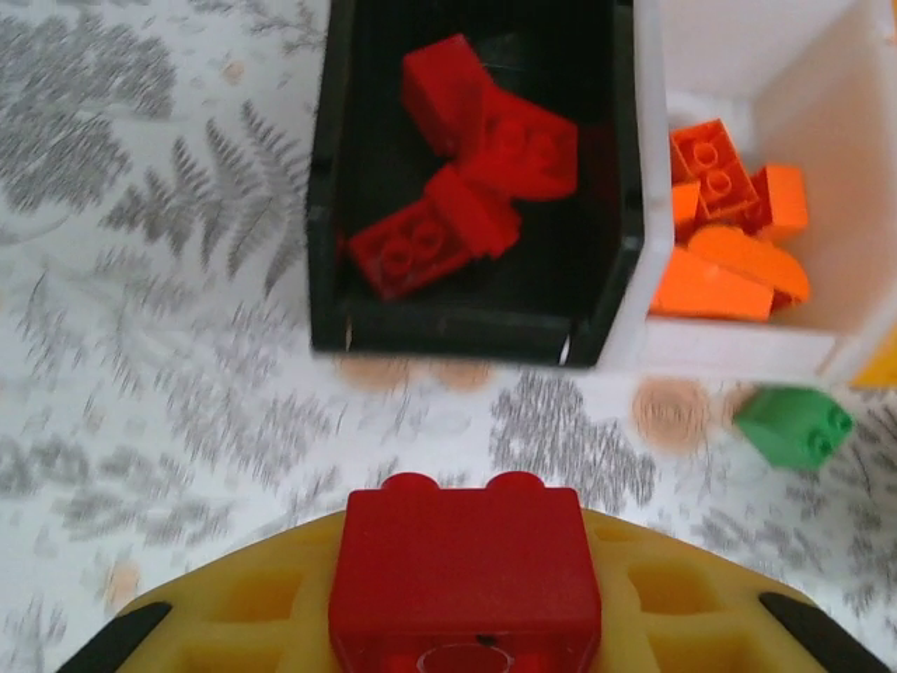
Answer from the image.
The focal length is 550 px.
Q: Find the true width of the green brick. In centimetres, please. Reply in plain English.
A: The green brick: about 4.3 cm.
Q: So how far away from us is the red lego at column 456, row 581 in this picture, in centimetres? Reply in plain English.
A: Looks like 6.5 cm.
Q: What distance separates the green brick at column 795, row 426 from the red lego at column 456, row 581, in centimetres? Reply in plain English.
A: roughly 24.0 cm
